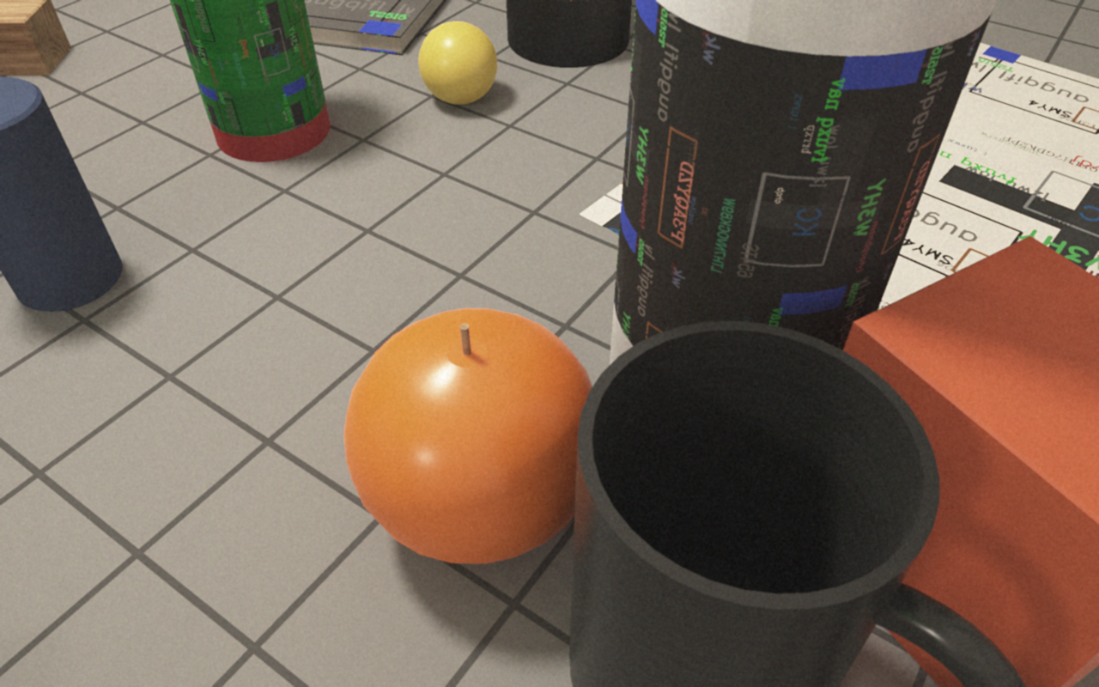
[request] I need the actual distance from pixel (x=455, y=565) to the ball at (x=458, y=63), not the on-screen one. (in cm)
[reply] 27.6 cm.
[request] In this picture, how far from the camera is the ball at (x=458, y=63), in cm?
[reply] 43.8 cm.
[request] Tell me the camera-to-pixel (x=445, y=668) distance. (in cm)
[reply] 24.6 cm.
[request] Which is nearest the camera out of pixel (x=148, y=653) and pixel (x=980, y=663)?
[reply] Pixel (x=980, y=663).
